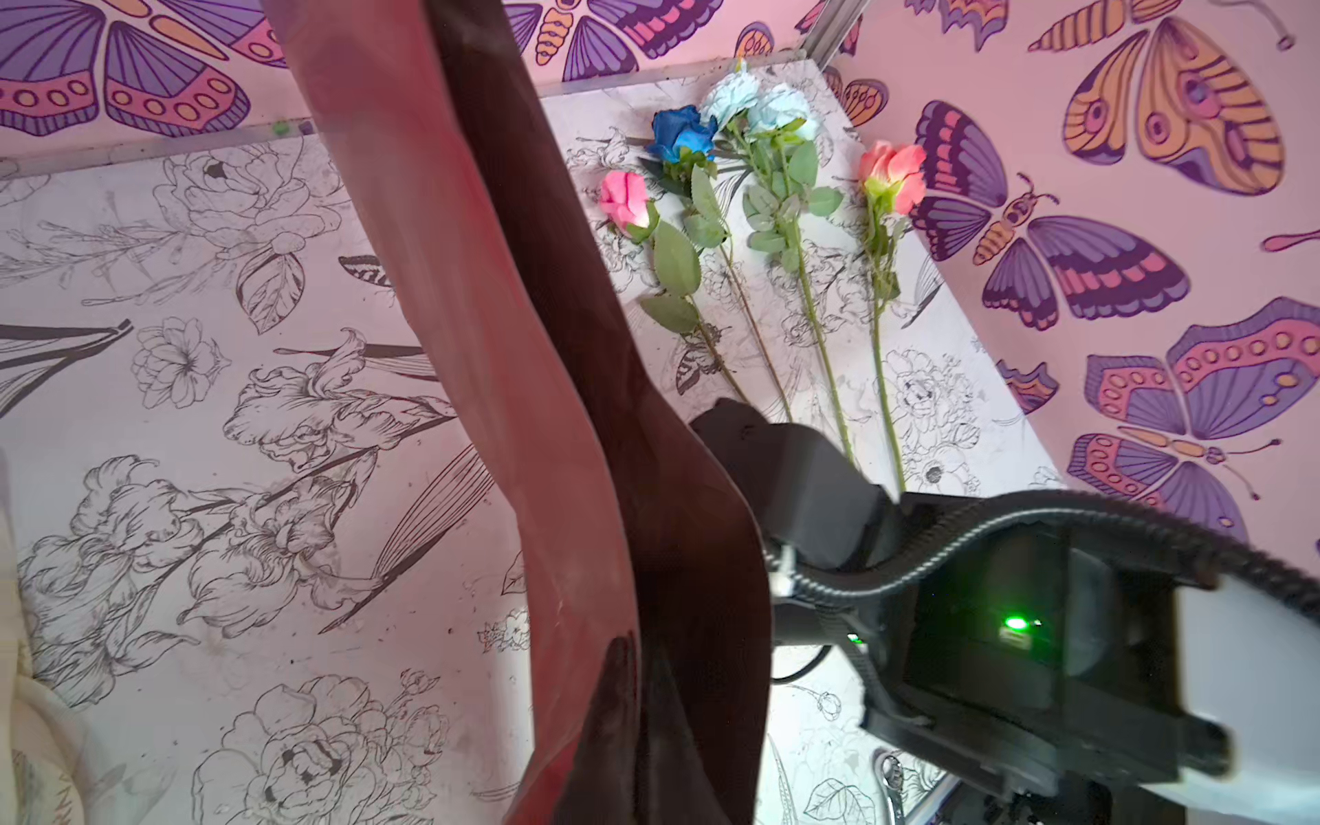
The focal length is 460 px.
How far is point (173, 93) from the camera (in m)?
0.37
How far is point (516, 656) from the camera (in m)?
0.34
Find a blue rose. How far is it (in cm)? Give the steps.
Pixel: (680, 133)
Endpoints: (653, 128), (712, 140)
Apparent span = sqrt((712 - 653)**2 + (140 - 128)**2) = 60 px
Real span ~ 6.0 cm
Depth = focal length * real span / apparent span = 460 * 6.0 / 60 = 46.0 cm
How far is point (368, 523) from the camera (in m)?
0.34
